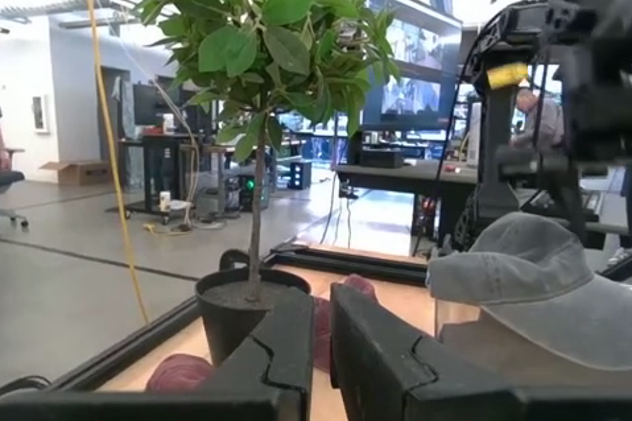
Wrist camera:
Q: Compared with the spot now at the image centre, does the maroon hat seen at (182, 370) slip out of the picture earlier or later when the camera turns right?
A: earlier
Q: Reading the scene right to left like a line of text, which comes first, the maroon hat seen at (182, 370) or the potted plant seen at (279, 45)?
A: the potted plant
